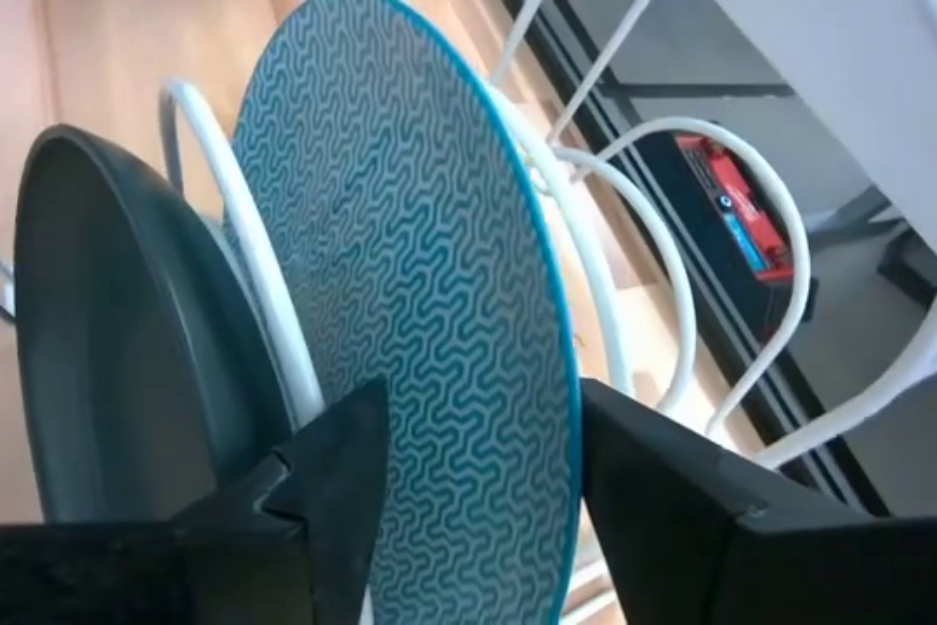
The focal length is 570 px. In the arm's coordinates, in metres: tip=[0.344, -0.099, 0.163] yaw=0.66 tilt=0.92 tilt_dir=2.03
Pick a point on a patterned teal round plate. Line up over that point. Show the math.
Patterned teal round plate: pixel (396, 297)
Going straight down, the gripper lands at: (500, 405)
Gap right in the picture ≈ -0.023 m
Gap up in the picture ≈ 0.018 m
Picture right, in the arm's axes = (cos(yaw), sin(yaw)) = (cos(0.66), sin(0.66)) = (0.790, 0.613)
Picture up, in the arm's axes = (-sin(yaw), cos(yaw)) = (-0.613, 0.790)
Move = gap right * picture right + gap up * picture up = -0.023 * (0.790, 0.613) + 0.018 * (-0.613, 0.790) = (-0.029, 0.000) m
New position = tip + move = (0.344, -0.099) + (-0.029, 0.000) = (0.315, -0.099) m
Length of the move = sqrt((-0.029)^2 + 0.000^2) = 0.029 m
Lined up before moving (within 0.02 m)? 0.029 >= 0.02, so no
